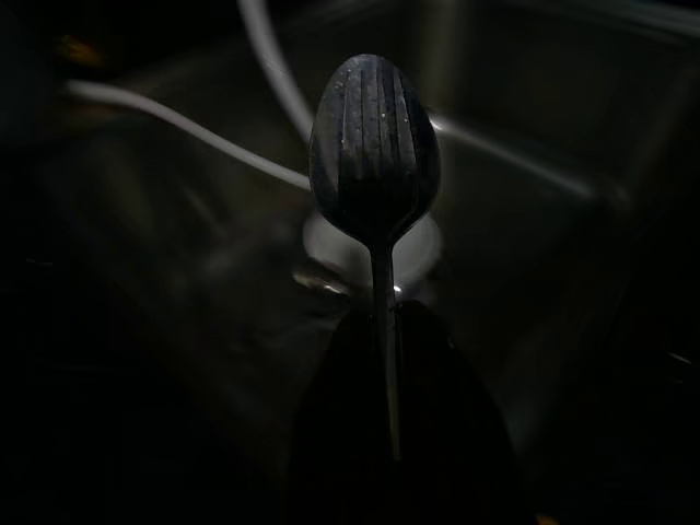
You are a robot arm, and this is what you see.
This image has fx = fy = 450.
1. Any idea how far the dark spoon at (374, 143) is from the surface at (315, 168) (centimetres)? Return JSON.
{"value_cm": 2.0}
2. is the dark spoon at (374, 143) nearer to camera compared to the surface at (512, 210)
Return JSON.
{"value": true}
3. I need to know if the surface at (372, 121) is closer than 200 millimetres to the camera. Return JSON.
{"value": true}
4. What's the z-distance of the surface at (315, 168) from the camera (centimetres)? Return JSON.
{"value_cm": 13.4}
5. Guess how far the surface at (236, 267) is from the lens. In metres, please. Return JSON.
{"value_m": 0.374}
